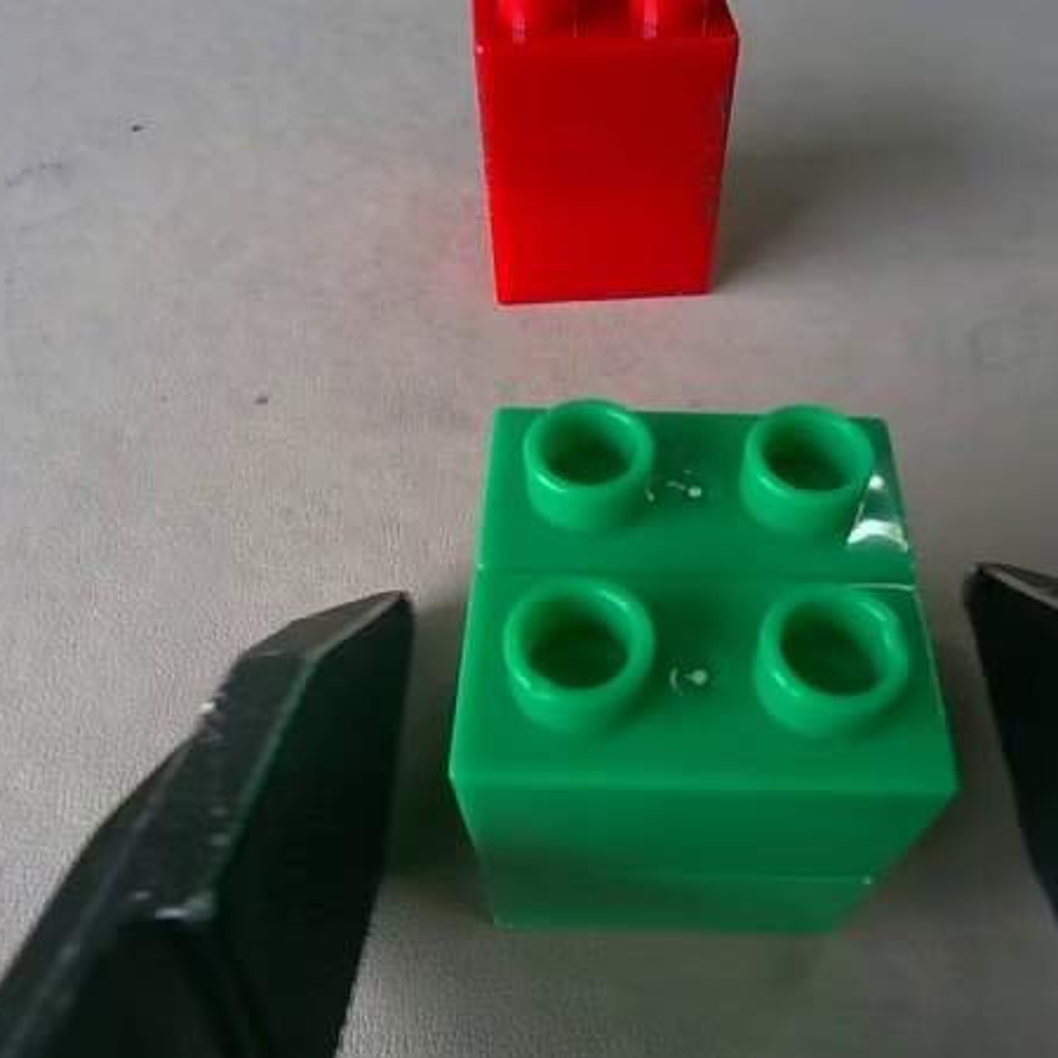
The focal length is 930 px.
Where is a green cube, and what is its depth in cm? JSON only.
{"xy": [704, 741], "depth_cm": 6.7}
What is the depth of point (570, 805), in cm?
6.9
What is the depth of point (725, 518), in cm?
7.9
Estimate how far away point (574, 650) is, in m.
0.07
